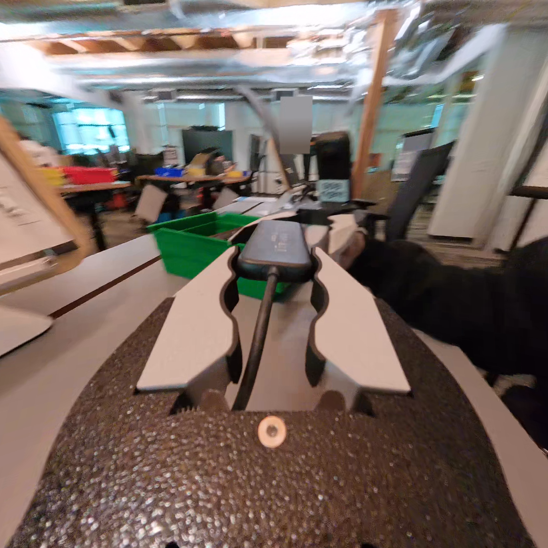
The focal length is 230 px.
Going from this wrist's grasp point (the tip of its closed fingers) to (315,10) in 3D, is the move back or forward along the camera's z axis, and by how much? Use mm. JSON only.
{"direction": "forward", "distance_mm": 2550}

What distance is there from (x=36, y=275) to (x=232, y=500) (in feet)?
1.147

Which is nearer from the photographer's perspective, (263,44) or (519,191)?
(519,191)

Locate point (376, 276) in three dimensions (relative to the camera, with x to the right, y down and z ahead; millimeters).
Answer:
(150, 4, 338)

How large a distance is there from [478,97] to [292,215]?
4.328 meters

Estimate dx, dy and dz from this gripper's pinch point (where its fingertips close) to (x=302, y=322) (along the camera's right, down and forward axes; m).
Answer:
(0.044, 0.089, 0.206)

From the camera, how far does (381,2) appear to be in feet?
8.480

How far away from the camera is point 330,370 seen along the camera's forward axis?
68 millimetres

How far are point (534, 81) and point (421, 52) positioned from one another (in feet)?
5.100

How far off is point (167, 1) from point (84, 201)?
282.6 centimetres

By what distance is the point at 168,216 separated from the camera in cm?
338.8

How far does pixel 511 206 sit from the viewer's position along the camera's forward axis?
2.934m

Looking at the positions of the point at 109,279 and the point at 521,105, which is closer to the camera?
the point at 109,279

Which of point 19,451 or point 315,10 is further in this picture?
point 315,10

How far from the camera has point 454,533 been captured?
0.038m

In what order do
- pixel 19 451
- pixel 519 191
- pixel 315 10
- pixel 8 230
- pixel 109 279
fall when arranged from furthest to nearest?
1. pixel 315 10
2. pixel 519 191
3. pixel 109 279
4. pixel 8 230
5. pixel 19 451

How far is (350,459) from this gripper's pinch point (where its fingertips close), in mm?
119

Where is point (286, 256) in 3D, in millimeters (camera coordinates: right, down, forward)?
(7, -9, 122)

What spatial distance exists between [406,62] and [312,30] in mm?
1663

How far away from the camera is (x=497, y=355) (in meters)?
0.306

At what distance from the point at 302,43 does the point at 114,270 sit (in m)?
5.826

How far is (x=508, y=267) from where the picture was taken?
0.321 m

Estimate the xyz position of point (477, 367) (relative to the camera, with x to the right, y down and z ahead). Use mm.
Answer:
(292, 134, 330)

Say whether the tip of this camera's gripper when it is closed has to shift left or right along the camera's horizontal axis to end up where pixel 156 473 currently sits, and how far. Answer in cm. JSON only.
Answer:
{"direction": "left", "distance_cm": 2.3}

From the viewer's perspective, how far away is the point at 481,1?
2253 millimetres

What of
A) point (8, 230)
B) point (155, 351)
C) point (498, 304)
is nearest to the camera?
point (155, 351)

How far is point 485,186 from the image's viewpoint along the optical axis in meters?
3.268
